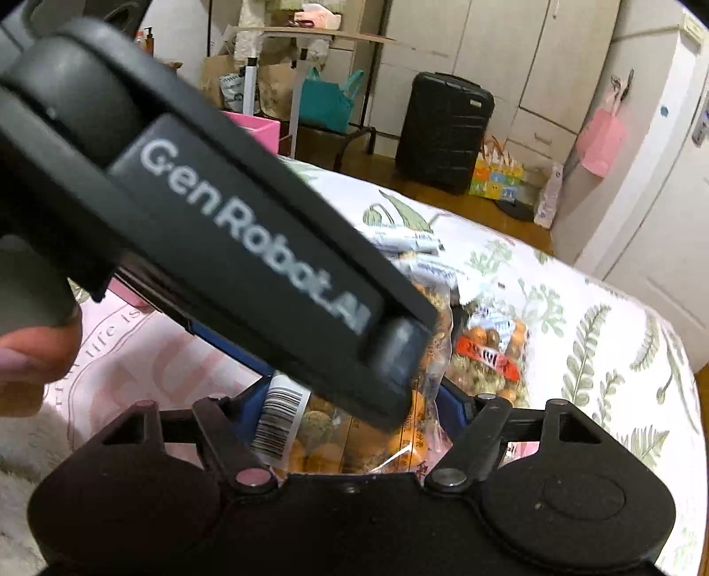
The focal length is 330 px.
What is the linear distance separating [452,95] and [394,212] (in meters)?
1.108

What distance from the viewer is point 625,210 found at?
0.812 m

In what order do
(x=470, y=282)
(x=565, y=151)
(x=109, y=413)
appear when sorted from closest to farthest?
(x=109, y=413) → (x=470, y=282) → (x=565, y=151)

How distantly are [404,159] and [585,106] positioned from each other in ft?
3.255

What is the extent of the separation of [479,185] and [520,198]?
0.856 feet

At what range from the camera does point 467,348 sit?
230mm

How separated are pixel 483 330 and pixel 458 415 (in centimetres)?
16.3

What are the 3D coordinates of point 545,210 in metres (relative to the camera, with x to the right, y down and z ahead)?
(0.972, -0.482, 1.391)

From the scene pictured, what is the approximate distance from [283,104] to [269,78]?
159mm

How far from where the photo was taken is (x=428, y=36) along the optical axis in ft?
3.635

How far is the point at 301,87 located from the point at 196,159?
1336mm

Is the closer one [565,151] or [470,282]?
[470,282]

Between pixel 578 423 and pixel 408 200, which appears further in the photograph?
pixel 408 200

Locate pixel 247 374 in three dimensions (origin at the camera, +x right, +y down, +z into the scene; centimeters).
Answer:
(-7.2, 4.7, 22.2)

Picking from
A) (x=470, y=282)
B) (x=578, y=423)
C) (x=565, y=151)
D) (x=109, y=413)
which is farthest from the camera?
(x=565, y=151)

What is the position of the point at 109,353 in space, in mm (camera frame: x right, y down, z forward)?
(-188, 36, 207)

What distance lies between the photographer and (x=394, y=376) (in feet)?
0.157

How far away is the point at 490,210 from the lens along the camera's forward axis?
1431 mm

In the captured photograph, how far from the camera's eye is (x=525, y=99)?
1.180 metres

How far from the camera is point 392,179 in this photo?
1.450 meters

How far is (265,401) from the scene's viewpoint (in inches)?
4.62

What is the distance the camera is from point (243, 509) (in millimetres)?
49
